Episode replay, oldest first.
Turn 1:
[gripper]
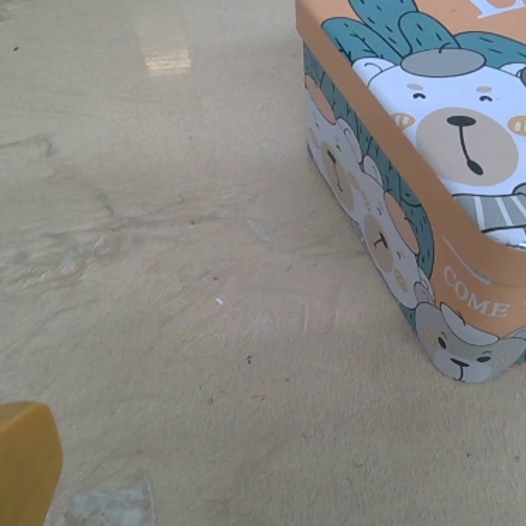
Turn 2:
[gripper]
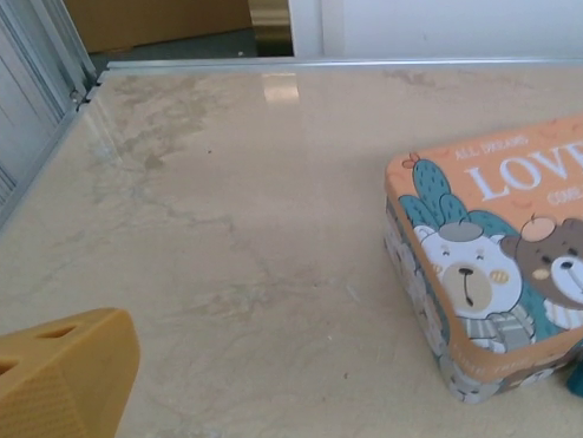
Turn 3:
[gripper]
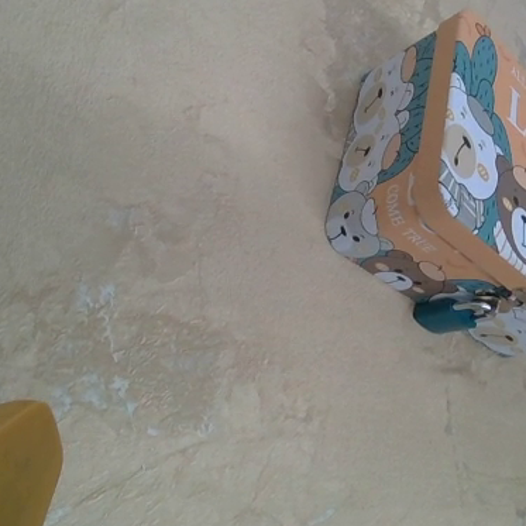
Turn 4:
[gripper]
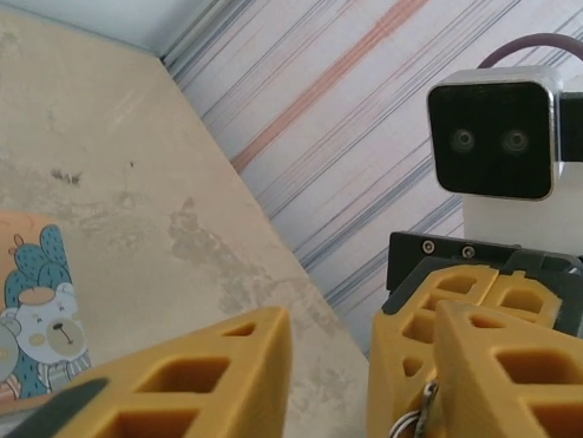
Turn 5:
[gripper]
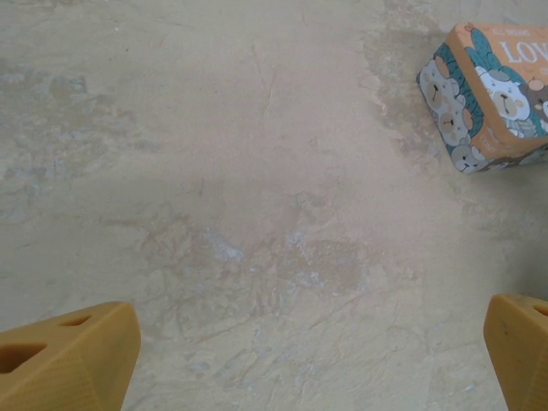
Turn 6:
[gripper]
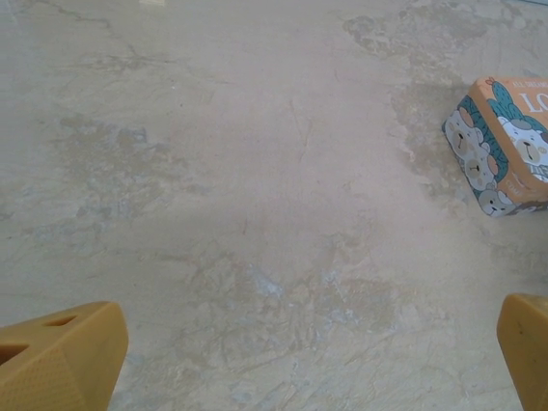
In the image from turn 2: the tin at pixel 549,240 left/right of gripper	right
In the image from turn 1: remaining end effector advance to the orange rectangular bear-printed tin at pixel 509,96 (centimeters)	7.2
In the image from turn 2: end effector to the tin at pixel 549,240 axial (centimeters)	12.7
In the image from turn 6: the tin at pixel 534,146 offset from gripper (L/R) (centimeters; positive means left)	-20.9
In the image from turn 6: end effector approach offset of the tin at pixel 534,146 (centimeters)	25.5
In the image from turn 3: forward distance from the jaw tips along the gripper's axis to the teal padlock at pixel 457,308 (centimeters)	17.0
